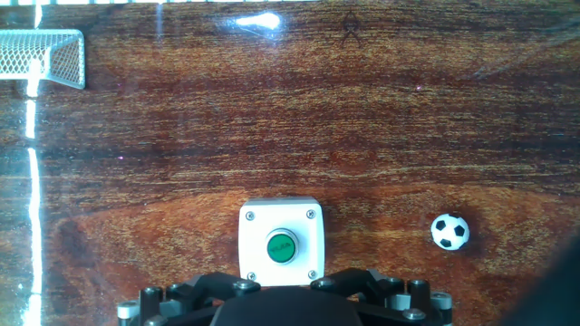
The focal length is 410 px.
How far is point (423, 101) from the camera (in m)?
0.423
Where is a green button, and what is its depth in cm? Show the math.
Pixel: (281, 244)
Edge pixels: (281, 234), (281, 263)
Size in pixels = 263 - 234 = 29 px
Actual size: about 2.4 cm
Distance = focal length * actual size / size in pixels = 410 * 2.4 / 29 = 33.9 cm
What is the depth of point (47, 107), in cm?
41.6
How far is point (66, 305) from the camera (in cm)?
41.5
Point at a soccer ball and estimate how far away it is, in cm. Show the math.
Pixel: (449, 229)
Edge pixels: (449, 215), (449, 249)
Size in pixels = 249 - 215 = 34 px
Actual size: about 3.3 cm
Distance = focal length * actual size / size in pixels = 410 * 3.3 / 34 = 39.8 cm
